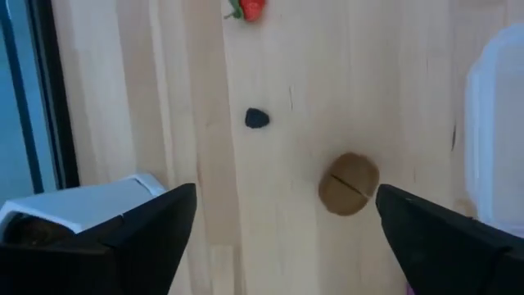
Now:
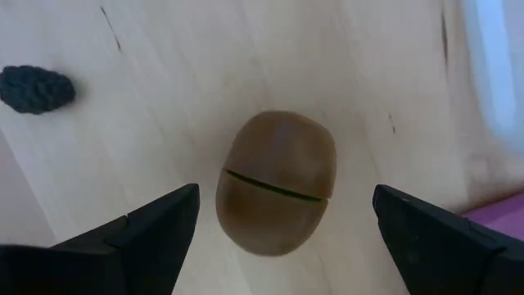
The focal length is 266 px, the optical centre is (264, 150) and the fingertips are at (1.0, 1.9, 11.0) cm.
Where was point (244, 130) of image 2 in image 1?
[340, 158]
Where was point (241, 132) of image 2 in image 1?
[339, 158]
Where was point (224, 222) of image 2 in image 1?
[322, 193]
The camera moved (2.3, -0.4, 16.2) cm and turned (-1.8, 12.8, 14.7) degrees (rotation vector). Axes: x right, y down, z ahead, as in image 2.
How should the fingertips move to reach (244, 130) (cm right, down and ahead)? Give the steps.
Match in image 1: (340, 158)
Lens distortion: small
Without the rotation = (340, 158) rotated by (1.8, -12.8, -14.7) degrees = (278, 138)
Parallax in x = 278 − 244 = 34 px
Pixels from centre = 278 − 264 = 14 px
Depth = (focal length × move right − pixels from centre × move ahead) / parallax = (266 × 2.3 − 14 × 16.2) / 34 = (611.8 − 226.8) / 34 = 385 / 34 = 11.3 cm
Right of the camera = (x − centre x) × depth / focal length = (244 − 264) × 11.3 / 266 = -0.8 cm
Down from the camera = (y − centre y) × depth / focal length = (130 − 150) × 11.3 / 266 = -0.8 cm
Offset = (right, down, depth) − fingertips = (-0.8, -0.8, 11.3) − (1.0, 1.9, 11.0) = (-1.8, -2.7, 0.3) cm
Would the fingertips close on that exact spot? no
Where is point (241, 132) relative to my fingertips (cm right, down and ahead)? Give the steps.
Match in image 1: (339, 158)
Lens distortion: small
Without the rotation = (339, 158) rotated by (1.8, -12.8, -14.7) degrees = (277, 138)
Parallax in x = 277 − 241 = 36 px
Pixels from centre = 277 − 264 = 13 px
Depth = (focal length × move right − pixels from centre × move ahead) / parallax = (266 × 2.3 − 13 × 16.2) / 36 = (611.8 − 210.6) / 36 = 401.2 / 36 = 11.1 cm
Right of the camera = (x − centre x) × depth / focal length = (241 − 264) × 11.1 / 266 = -1.0 cm
Down from the camera = (y − centre y) × depth / focal length = (132 − 150) × 11.1 / 266 = -0.8 cm
Offset = (right, down, depth) − fingertips = (-1.0, -0.8, 11.1) − (1.0, 1.9, 11.0) = (-2.0, -2.7, 0.1) cm
Would the fingertips close on that exact spot? no
